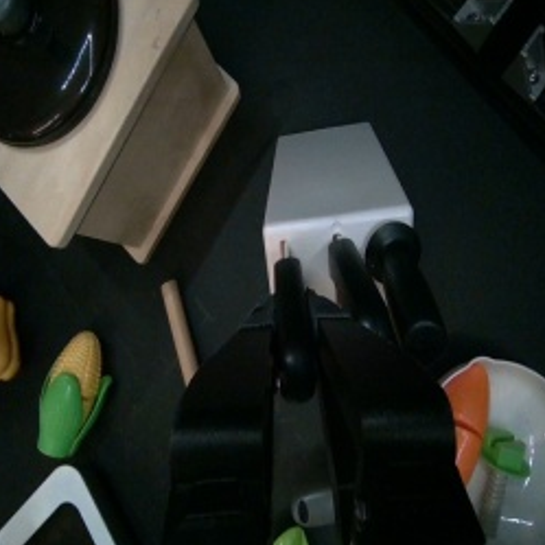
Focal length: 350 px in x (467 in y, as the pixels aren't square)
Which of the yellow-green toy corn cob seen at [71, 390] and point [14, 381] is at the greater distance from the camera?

point [14, 381]

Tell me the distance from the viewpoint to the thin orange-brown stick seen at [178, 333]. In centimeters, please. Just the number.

30.1

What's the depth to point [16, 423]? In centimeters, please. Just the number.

34.2

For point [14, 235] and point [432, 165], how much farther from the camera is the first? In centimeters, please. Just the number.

6.6

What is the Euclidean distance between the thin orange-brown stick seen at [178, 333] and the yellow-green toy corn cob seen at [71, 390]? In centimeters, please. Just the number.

9.5

